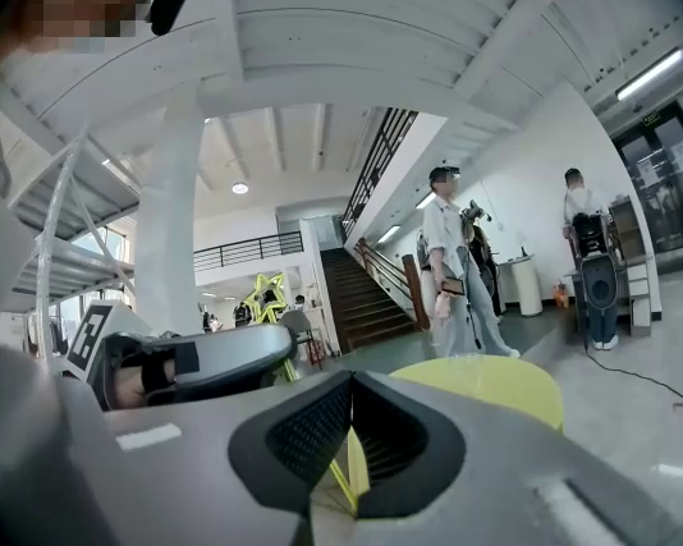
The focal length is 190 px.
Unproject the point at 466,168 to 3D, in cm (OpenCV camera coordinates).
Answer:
(205.8, -178.7, 264.7)

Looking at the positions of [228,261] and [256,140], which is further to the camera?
[228,261]

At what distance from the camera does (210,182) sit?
6.269 m

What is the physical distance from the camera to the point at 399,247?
5185mm

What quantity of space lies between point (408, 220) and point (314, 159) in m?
4.458

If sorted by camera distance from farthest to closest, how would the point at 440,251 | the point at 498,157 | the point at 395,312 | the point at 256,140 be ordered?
the point at 256,140
the point at 395,312
the point at 498,157
the point at 440,251

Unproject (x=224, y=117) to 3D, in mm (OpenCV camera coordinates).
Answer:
(-3288, -4294, 4106)

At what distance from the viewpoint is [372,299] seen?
12.036 ft

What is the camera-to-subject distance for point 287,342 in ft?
0.400

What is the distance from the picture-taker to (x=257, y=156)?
5994mm

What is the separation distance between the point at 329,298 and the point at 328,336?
54.3 centimetres

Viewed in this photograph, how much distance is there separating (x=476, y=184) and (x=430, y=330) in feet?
8.091

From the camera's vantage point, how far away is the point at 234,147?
208.17 inches

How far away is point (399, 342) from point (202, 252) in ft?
23.124

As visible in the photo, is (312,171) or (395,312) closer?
(395,312)

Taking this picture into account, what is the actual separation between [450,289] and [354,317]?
2.229 meters

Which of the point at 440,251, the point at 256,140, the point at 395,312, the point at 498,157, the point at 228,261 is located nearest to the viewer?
the point at 440,251

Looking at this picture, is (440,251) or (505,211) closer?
(440,251)

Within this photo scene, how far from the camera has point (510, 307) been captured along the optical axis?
229.4 cm

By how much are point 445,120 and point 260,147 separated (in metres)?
6.158

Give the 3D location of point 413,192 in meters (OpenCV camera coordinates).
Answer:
(1.381, -1.576, 3.442)

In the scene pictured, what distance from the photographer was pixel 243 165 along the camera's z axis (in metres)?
6.198

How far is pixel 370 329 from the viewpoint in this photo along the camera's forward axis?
9.883ft
